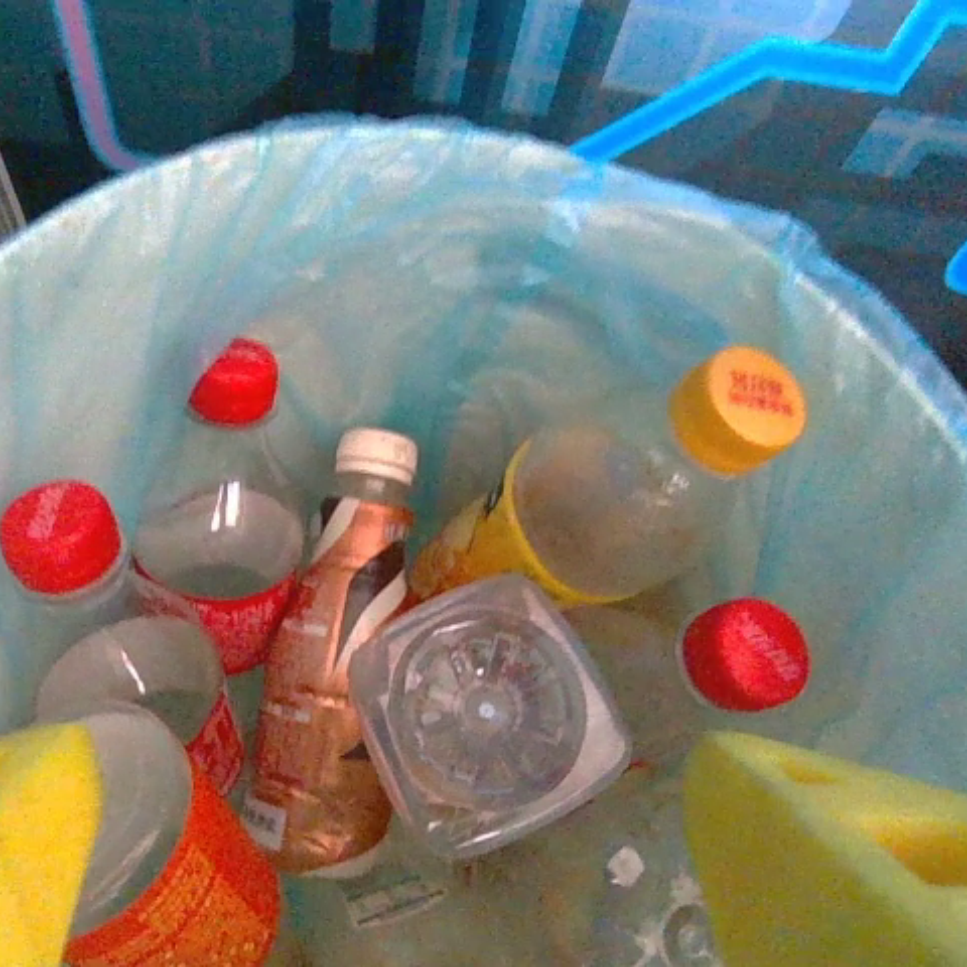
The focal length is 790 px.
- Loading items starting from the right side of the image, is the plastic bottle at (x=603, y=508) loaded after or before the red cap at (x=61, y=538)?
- Before.
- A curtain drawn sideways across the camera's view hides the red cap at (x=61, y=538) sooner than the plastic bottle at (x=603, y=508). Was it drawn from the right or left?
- Left.
